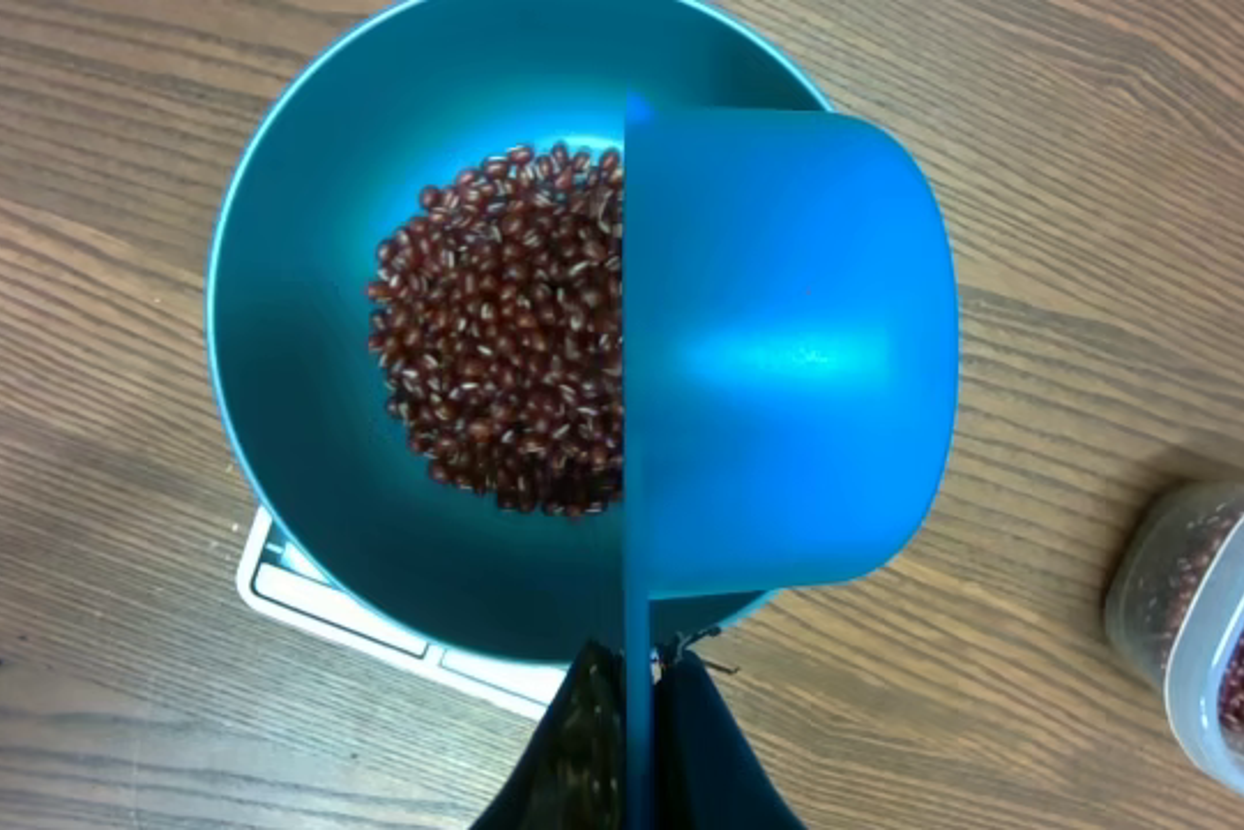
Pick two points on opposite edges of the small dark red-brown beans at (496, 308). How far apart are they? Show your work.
Real size ≈ 10.5 cm
Endpoints: (496, 157), (496, 501)
Apparent size = 501 − 157 = 344 px
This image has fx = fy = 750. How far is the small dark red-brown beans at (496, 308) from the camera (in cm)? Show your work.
Depth = focal length × real size ÷ apparent size = 750 × 10.5 ÷ 344 = 22.9 cm
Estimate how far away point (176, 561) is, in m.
0.28
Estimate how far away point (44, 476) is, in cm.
27.0
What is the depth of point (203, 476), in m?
0.28
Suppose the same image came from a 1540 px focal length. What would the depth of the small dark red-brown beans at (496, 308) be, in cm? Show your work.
Depth = focal length × real size ÷ apparent size = 1540 × 10.5 ÷ 344 = 47.0 cm
